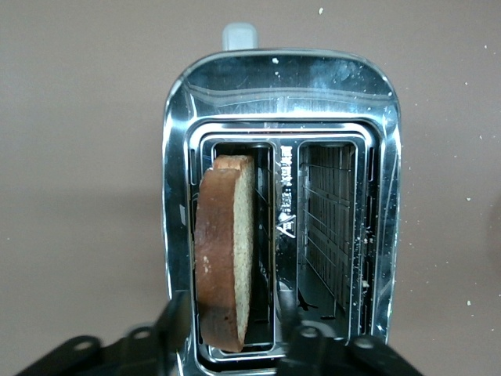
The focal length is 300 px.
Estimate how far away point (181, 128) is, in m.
0.18
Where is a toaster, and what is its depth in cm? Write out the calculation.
Position in the image: (314, 113)
Edges: (163, 212), (398, 212)
Span in the image = 398 - 163 = 235 px
Actual span ≈ 15.1 cm
Depth = focal length × actual span / span in the image = 300 × 15.1 / 235 = 19.3 cm
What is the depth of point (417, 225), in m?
0.40
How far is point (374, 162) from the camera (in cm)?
19.1
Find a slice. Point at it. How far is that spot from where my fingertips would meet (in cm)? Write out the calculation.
Where the fingertips would meet: pixel (234, 306), depth ≈ 16.4 cm
Slice: pixel (225, 215), depth ≈ 14.2 cm
Forward = object depth - fingertip depth = 14.2 - 16.4 = -2.2 cm
Right of the fingertips ≈ -0.3 cm
Down from the fingertips ≈ -5.1 cm
Distance = √(forward² + right² + down²) = √((-2.2)² + (-0.3)² + (-5.1)²) = 5.6 cm
